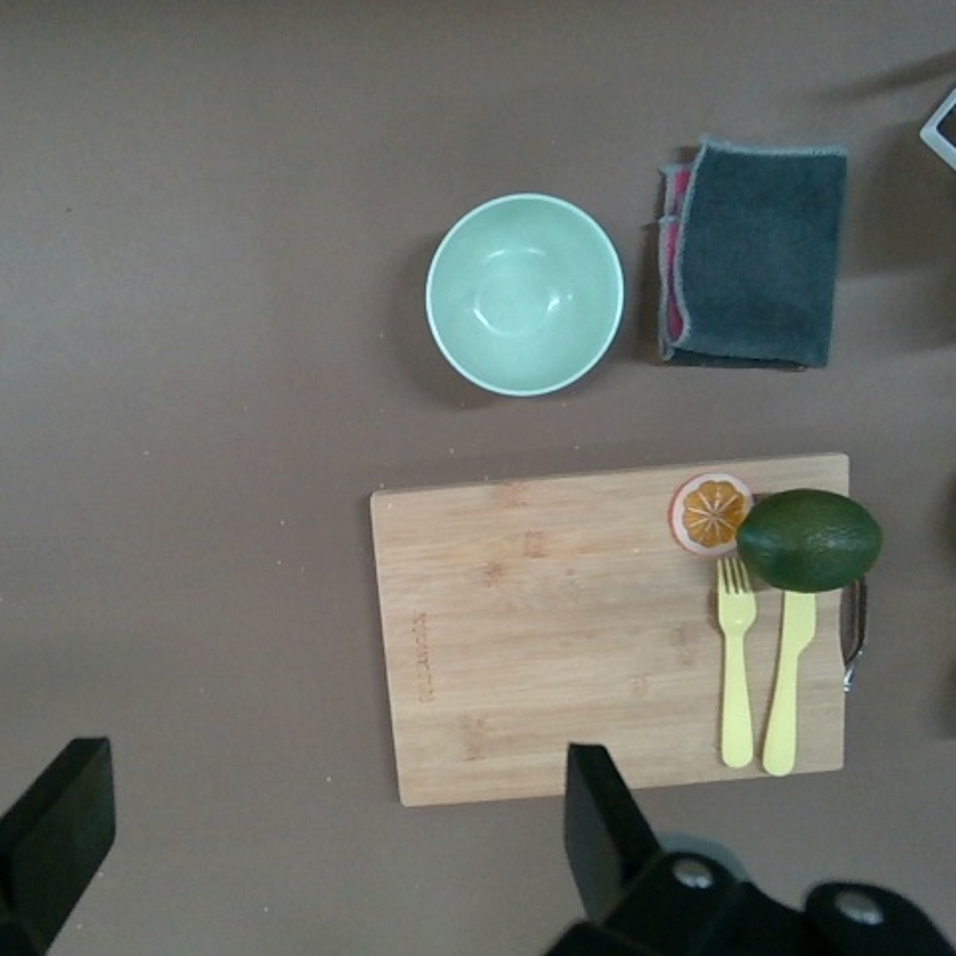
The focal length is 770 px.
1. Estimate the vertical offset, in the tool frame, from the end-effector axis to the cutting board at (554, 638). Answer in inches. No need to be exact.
Down by 4 in.
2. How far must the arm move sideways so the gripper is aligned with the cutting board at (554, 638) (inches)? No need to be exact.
Right by 5 in.
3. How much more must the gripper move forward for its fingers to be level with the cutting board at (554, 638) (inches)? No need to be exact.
About 15 in.
